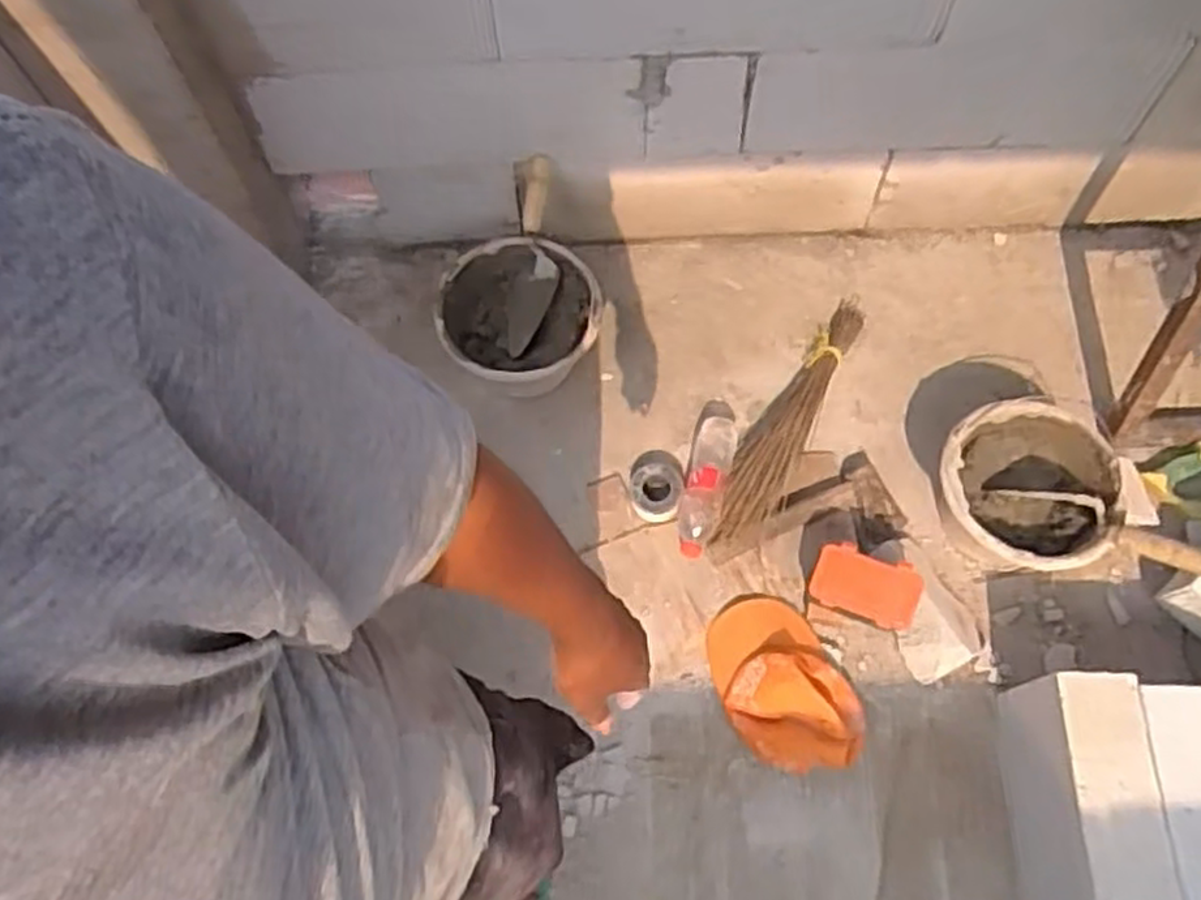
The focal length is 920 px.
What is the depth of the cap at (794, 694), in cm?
131.9
